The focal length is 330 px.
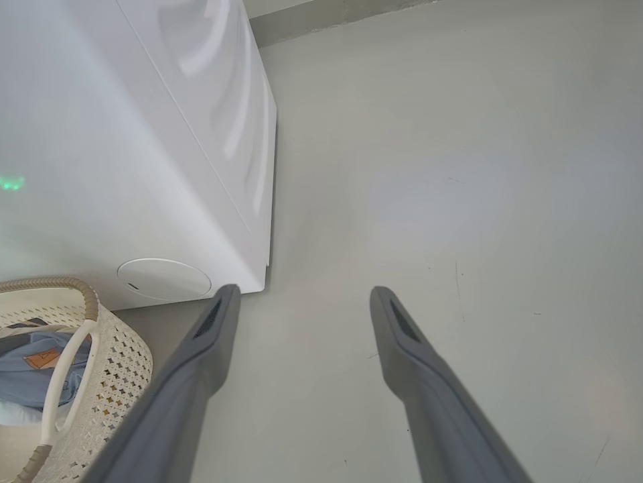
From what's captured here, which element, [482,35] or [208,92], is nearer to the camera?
[208,92]

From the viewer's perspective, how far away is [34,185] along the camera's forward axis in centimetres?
24.4

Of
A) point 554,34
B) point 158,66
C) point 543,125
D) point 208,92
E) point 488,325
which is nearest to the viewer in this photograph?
point 158,66

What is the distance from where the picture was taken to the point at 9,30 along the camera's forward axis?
15.6 cm

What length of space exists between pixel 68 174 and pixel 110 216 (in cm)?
5.3

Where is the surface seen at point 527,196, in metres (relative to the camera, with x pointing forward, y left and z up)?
(0.437, -0.263, 0.057)

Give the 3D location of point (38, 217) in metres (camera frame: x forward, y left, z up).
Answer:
(0.274, 0.257, 0.022)

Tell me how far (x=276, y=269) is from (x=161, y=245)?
0.170 metres

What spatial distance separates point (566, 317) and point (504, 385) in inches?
3.89

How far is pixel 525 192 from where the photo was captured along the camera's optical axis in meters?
0.441

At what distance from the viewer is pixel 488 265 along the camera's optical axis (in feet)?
1.305

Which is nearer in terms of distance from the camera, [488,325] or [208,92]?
[208,92]

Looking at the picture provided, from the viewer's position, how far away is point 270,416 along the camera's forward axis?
1.156 ft

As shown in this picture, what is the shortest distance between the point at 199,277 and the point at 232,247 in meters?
0.073

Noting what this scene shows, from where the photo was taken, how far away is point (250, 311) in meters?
0.428

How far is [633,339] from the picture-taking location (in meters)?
0.329

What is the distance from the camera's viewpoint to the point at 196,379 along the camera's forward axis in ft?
0.230

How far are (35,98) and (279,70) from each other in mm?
668

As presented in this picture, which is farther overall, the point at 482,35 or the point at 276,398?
the point at 482,35

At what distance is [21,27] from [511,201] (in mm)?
497

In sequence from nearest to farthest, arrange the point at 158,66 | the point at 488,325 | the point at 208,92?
the point at 158,66 → the point at 208,92 → the point at 488,325

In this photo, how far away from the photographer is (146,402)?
0.202ft

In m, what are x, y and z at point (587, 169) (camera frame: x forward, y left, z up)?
(0.443, -0.344, 0.093)
